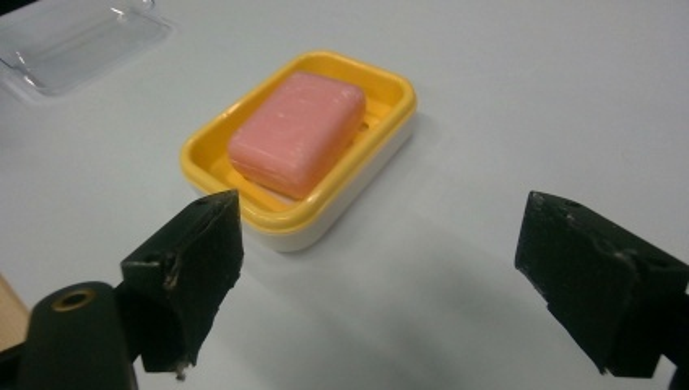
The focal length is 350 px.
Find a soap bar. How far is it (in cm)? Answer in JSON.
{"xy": [296, 132], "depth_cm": 18.7}
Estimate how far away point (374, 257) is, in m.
0.187
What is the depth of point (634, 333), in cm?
6.5
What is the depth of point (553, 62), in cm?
27.5
